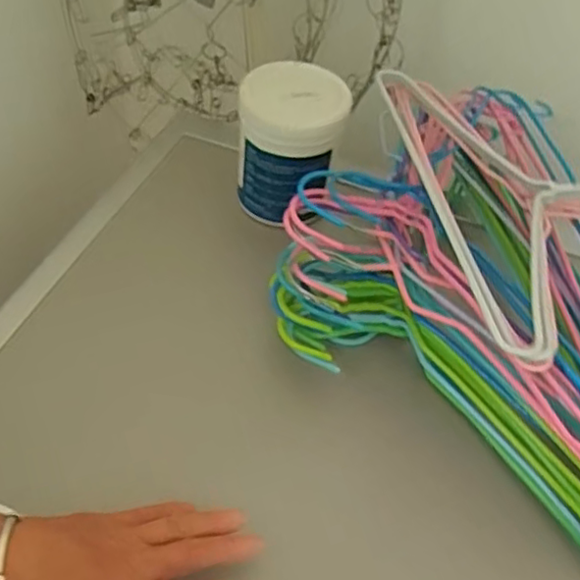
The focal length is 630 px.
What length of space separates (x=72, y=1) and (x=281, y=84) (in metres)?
0.31

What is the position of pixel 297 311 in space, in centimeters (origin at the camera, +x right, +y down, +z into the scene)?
(0.5, 1.9, 50.6)

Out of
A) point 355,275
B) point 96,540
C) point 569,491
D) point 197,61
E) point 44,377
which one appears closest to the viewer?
point 96,540

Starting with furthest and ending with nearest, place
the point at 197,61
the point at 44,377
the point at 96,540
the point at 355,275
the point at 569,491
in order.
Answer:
the point at 197,61
the point at 44,377
the point at 355,275
the point at 569,491
the point at 96,540

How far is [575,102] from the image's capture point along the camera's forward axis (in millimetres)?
900

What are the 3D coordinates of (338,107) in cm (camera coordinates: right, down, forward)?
(3.8, -15.1, 56.2)

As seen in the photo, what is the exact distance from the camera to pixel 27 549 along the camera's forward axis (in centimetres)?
29.4

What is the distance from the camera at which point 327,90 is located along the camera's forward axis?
22.44 inches

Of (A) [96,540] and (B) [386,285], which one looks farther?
(B) [386,285]

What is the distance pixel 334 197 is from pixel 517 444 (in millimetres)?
229

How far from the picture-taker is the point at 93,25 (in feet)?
2.43

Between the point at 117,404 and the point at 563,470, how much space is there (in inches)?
15.67

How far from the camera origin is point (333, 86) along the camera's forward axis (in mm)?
573

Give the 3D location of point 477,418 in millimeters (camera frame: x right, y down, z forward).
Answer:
(145, 102, 495)

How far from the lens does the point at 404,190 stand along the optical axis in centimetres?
49.9

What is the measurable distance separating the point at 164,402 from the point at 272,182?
0.24m

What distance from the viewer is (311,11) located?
699 mm

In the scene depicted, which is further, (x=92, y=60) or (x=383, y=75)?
(x=92, y=60)

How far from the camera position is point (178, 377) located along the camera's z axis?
24.39 inches

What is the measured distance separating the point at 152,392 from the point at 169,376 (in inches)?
0.91

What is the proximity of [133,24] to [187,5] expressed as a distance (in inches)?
2.65

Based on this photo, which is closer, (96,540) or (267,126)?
(96,540)

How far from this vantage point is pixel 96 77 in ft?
2.48
